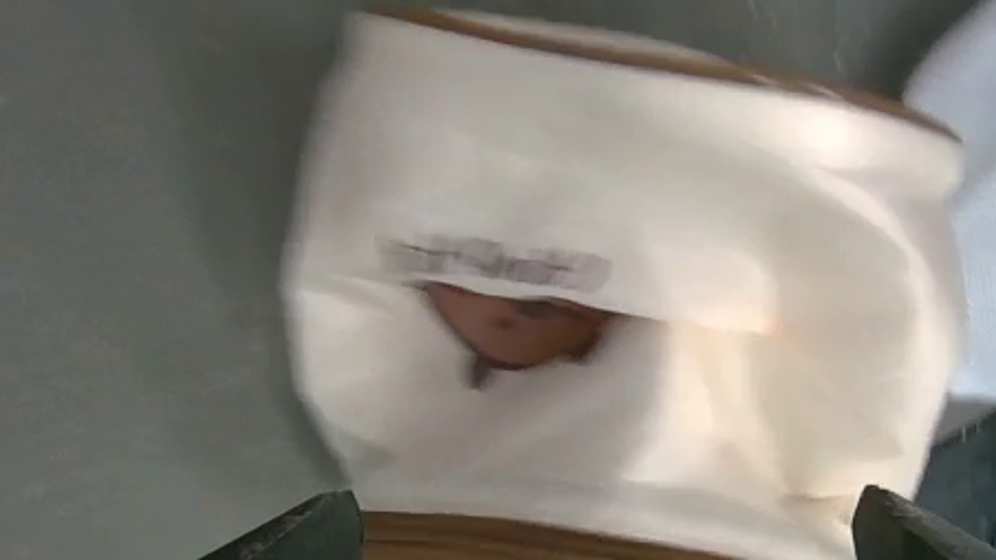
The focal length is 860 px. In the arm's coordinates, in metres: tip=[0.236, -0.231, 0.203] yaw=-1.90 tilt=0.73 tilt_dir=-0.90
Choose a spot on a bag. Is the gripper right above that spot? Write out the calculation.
Bag: pixel (622, 292)
Where the gripper would land: (468, 401)
Gap right in the picture ~ 0.032 m
Gap up in the picture ~ 0.029 m
Picture right, in the arm's axes = (cos(yaw), sin(yaw)) = (cos(-1.90), sin(-1.90)) = (-0.323, -0.946)
Picture up, in the arm's axes = (-sin(yaw), cos(yaw)) = (0.946, -0.323)
Move = gap right * picture right + gap up * picture up = 0.032 * (-0.323, -0.946) + 0.029 * (0.946, -0.323) = (0.017, -0.040) m
New position = tip + move = (0.236, -0.231) + (0.017, -0.040) = (0.253, -0.271) m
Length of the move = sqrt(0.017**2 + (-0.040)**2) = 0.043 m
Lined up (within 0.02 m)? 0.043 >= 0.02, so no
